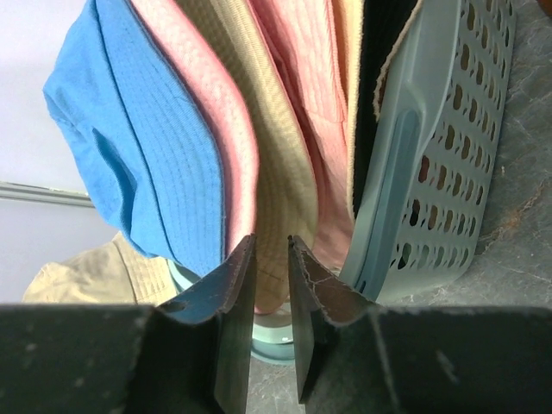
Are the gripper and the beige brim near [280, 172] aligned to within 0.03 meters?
yes
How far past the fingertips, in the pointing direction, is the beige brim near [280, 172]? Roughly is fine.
That'd be 0.03 meters.
